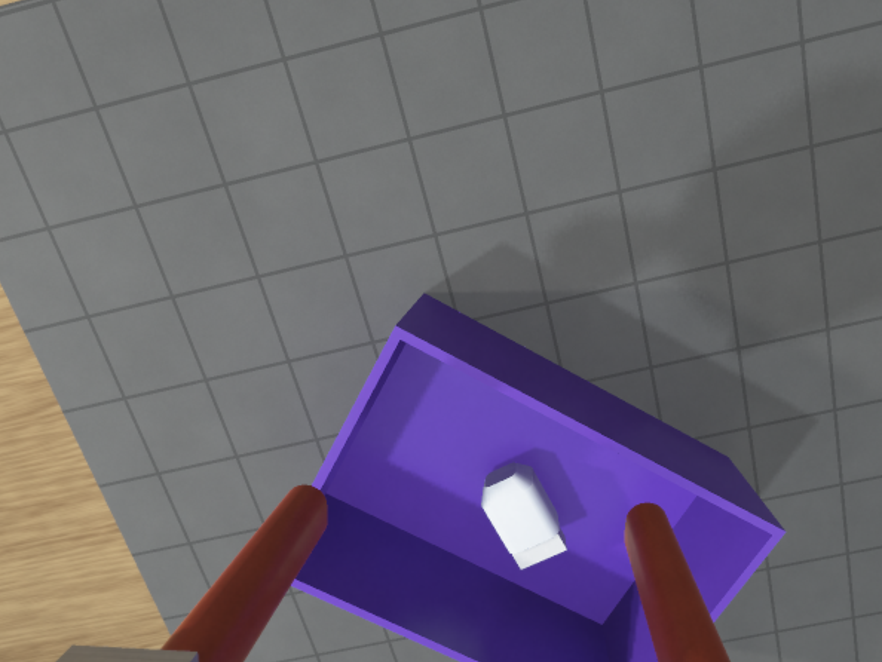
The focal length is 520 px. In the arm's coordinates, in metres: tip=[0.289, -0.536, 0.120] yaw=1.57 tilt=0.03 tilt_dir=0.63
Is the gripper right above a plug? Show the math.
Plug: pixel (523, 514)
Where the gripper would land: (490, 403)
Gap right in the picture ≈ 0.015 m
Gap up in the picture ≈ -0.040 m
Picture right, in the arm's axes = (cos(yaw), sin(yaw)) = (cos(1.57), sin(1.57)) = (0.001, 1.000)
Picture up, in the arm's axes = (-sin(yaw), cos(yaw)) = (-1.000, 0.001)
Move = gap right × picture right + gap up × picture up = 0.015 × (0.001, 1.000) + (-0.040) × (-1.000, 0.001) = (0.040, 0.015) m
Target = tip + move = (0.289, -0.536) + (0.040, 0.015) = (0.329, -0.521) m
Distance to move = √(0.040² + 0.015²) = 0.043 m
Lined up (within 0.02 m)? 0.043 ≥ 0.02, so no
